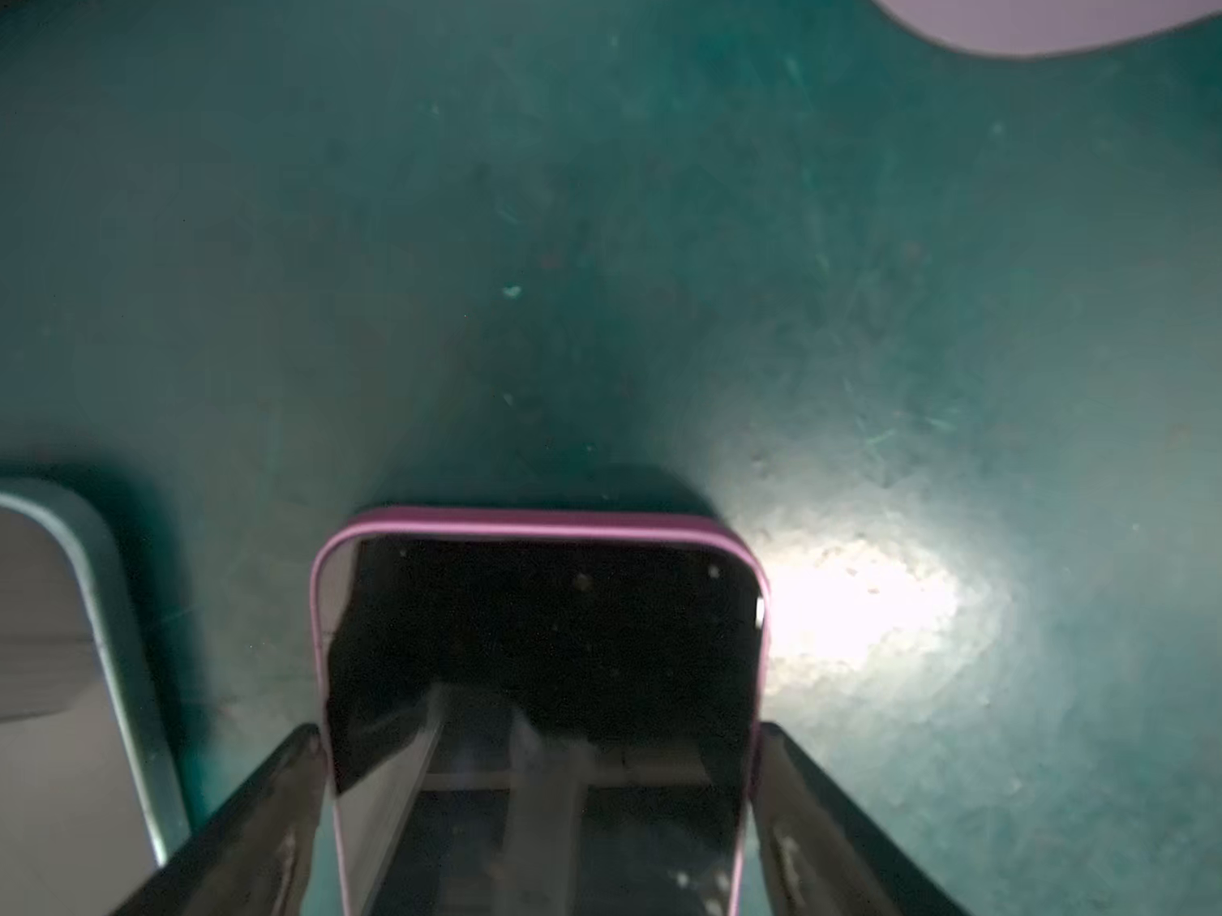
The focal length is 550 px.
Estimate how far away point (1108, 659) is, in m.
0.097
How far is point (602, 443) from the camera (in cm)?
8.9
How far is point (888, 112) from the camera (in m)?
0.076
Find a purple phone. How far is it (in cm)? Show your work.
Location: (539, 652)
Edges: (323, 731), (757, 731)
Apparent span = 757 - 323 = 434 px
Real span: about 7.3 cm
Depth = focal length * real span / apparent span = 550 * 7.3 / 434 = 9.3 cm
